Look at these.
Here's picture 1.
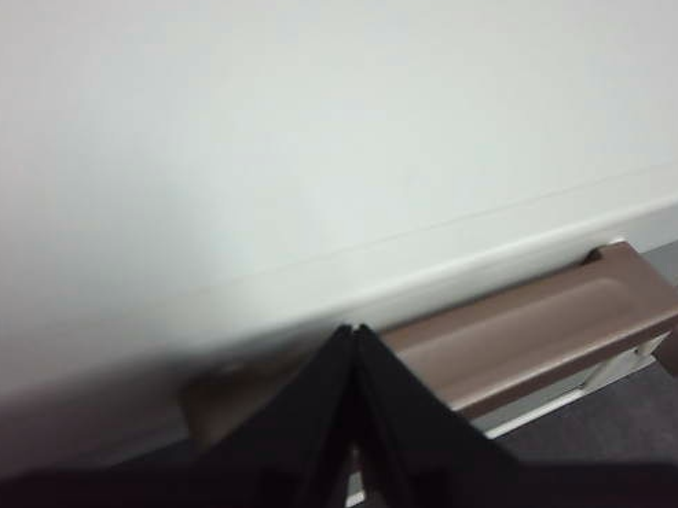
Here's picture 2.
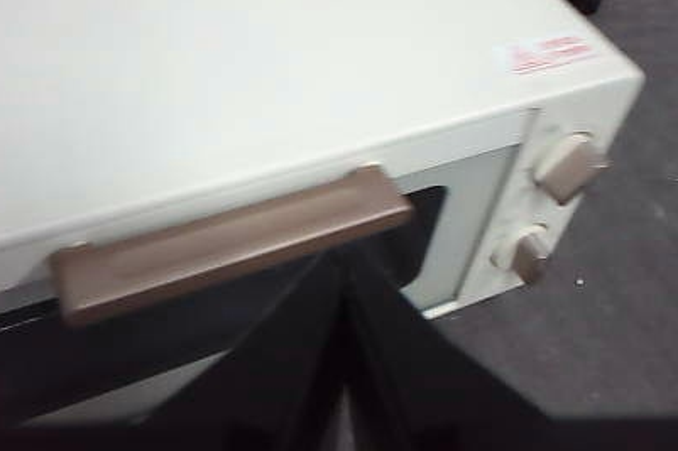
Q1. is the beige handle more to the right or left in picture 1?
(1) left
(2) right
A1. 2

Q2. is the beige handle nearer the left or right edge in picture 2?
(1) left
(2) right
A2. 1

